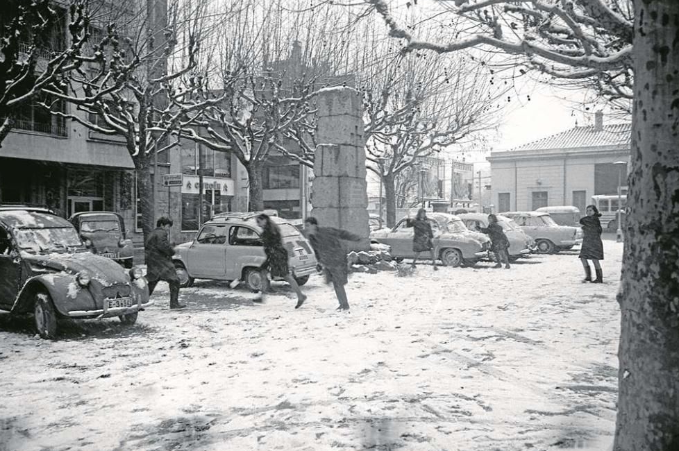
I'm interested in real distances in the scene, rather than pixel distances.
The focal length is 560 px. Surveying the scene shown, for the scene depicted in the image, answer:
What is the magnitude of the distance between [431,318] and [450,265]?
345 inches

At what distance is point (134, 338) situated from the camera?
26.2 ft

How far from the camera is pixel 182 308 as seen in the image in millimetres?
10424

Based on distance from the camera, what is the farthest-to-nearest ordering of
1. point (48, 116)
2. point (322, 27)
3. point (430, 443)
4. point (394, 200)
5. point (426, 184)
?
point (426, 184), point (394, 200), point (48, 116), point (322, 27), point (430, 443)

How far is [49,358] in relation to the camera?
6934 millimetres

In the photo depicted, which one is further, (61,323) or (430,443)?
(61,323)

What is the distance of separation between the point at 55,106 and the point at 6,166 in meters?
3.46

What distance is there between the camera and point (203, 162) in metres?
36.2

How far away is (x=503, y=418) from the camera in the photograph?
14.9 ft

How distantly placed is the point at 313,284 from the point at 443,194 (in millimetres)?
65084

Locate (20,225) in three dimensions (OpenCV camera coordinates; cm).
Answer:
(-505, -1, 886)

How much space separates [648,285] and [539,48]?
6805 millimetres

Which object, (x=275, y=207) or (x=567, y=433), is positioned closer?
(x=567, y=433)

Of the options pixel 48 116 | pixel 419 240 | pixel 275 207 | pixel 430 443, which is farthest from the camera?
pixel 275 207

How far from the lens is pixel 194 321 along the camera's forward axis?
9.16m

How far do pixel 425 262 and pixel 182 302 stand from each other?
9.86 meters

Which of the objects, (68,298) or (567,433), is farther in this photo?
(68,298)

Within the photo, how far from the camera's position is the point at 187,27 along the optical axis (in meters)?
17.3

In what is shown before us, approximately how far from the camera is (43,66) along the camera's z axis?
2383 cm

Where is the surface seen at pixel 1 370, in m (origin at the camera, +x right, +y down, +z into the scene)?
(-3.86, 1.65, 6.40)

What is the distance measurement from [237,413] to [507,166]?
47.8m

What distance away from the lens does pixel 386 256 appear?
16.9m

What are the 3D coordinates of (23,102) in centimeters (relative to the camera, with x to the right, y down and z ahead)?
(-695, -271, 1229)
